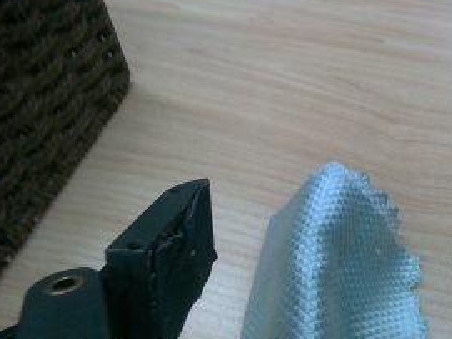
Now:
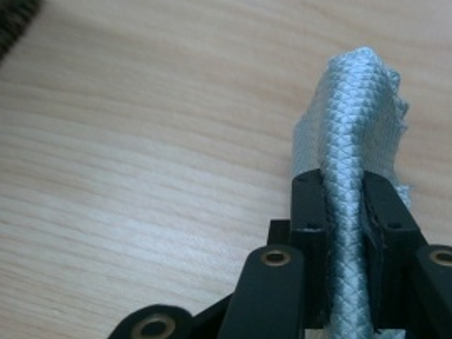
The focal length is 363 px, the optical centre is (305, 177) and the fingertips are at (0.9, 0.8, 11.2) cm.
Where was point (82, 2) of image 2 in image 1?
[160, 83]
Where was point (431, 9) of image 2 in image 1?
[447, 80]
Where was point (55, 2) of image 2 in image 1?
[140, 84]
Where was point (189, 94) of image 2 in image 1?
[249, 155]
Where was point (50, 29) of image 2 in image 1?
[137, 106]
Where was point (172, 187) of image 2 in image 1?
[239, 233]
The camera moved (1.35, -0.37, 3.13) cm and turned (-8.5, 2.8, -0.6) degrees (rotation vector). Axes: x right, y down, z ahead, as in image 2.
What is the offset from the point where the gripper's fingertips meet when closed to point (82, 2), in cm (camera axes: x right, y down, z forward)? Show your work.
In image 1: (160, 83)
Lens distortion: small
With the camera's turn undone = (160, 83) rotated by (8.5, -2.8, 0.6) degrees = (132, 18)
Disparity in x = 132 − 82 = 50 px
Pixels from centre = 132 − 305 = -173 px
Depth = (focal length × move right − pixels from centre × move ahead) ÷ disparity = (363 × 1.35 − (-173) × 3.13) ÷ 50 = (490.05 − (-541.49)) ÷ 50 = 1031.54 ÷ 50 = 20.6 cm
Right of the camera ≈ -12.8 cm
Down from the camera ≈ -10.1 cm
Offset = (right, down, depth) − fingertips = (-12.8, -10.1, 20.6) − (0.9, 0.8, 11.2) = (-13.7, -10.9, 9.4) cm
Between the fingers? no
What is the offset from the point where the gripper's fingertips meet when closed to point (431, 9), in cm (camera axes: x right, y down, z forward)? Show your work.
In image 1: (447, 80)
Lens distortion: small, but the point shifts too little to triangulate reliably
Depth ≈ 22.4 cm
Right of the camera = (x − centre x) × depth ÷ focal length = (431 − 305) × 22.4 ÷ 363 = 7.8 cm
Down from the camera = (y − centre y) × depth ÷ focal length = (9 − 177) × 22.4 ÷ 363 = -10.4 cm
Offset = (right, down, depth) − fingertips = (7.8, -10.4, 22.4) − (0.9, 0.8, 11.2) = (6.9, -11.2, 11.2) cm
Between the fingers? no
